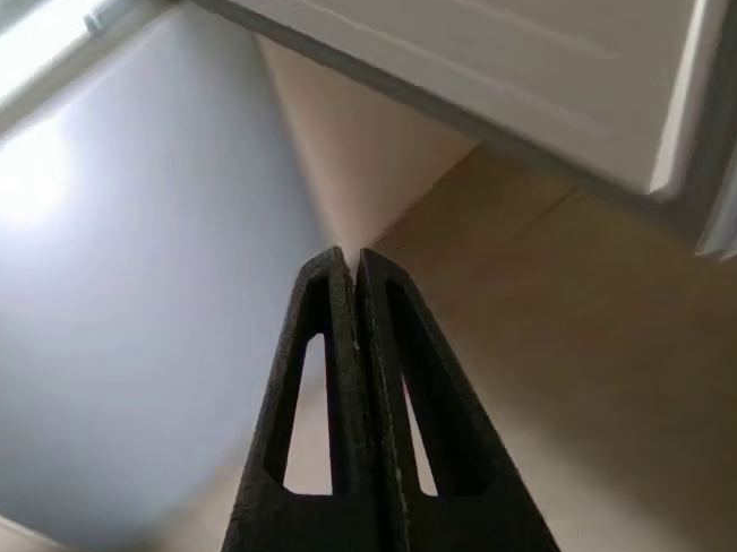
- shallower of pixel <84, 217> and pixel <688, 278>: Pixel <84, 217>
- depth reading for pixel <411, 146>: 129.4 centimetres
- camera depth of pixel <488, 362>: 132.3 centimetres
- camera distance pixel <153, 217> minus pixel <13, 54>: 17.6 centimetres
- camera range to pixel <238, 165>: 93.0 centimetres
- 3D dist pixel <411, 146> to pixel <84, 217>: 65.5 centimetres
